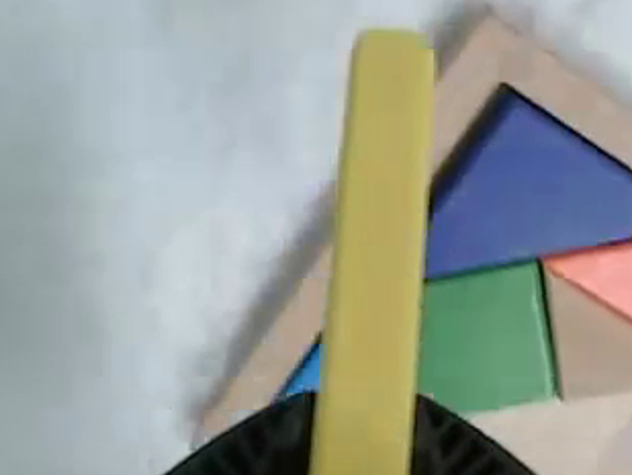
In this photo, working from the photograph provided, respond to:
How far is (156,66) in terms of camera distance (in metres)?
0.188

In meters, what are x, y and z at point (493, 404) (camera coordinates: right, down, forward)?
(0.039, 0.037, 0.200)

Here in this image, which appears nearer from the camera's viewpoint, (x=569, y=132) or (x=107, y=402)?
(x=569, y=132)

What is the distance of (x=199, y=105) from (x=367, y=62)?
7.8cm

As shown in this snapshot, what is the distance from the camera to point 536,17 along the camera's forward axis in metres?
0.177

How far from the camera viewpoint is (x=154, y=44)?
186mm

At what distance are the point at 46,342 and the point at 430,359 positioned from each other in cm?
8.8

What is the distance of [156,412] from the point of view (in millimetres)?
221

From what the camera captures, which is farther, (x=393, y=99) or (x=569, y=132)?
(x=569, y=132)

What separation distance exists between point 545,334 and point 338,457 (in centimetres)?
9.8

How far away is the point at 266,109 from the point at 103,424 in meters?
0.089

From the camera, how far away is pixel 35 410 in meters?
0.223

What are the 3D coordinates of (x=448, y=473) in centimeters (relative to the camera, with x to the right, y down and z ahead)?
(1.6, 2.9, 11.0)

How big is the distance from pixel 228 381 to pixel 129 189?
4.9 cm

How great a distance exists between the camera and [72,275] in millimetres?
208

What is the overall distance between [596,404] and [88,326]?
118mm

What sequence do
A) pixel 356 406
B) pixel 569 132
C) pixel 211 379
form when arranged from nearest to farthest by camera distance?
pixel 356 406, pixel 569 132, pixel 211 379

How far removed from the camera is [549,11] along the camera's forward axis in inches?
6.96

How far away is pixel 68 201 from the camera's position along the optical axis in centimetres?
20.1

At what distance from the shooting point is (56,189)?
20.1cm

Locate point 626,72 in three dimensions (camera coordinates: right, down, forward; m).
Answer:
(0.061, -0.032, 0.180)

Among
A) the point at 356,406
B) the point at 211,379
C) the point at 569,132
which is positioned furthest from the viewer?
the point at 211,379
